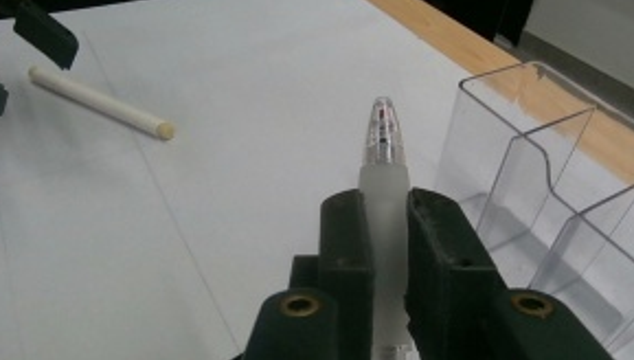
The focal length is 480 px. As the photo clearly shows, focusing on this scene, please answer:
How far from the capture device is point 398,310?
9.0 cm

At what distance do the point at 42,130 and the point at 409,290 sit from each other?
0.355 m

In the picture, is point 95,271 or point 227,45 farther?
point 227,45

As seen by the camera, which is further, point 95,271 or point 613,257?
point 95,271

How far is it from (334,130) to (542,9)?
166.5 centimetres

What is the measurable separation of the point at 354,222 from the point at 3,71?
0.439m

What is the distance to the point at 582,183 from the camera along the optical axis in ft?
0.861

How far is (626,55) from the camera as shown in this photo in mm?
1508

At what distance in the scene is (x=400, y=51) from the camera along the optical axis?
1.548ft

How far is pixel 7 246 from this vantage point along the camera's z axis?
11.18 inches

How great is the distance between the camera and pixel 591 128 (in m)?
0.244

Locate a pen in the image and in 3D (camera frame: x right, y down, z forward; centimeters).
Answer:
(382, 148), at (1.3, -0.6, 9.4)

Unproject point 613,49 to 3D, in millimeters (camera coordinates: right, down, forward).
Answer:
(981, -432, 1538)

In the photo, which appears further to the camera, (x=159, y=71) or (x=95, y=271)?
(x=159, y=71)

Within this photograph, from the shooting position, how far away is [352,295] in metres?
0.073

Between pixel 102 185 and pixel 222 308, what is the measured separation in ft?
0.429

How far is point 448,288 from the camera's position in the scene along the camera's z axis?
2.77 inches

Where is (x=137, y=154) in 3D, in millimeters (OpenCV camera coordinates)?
(-127, -17, 347)
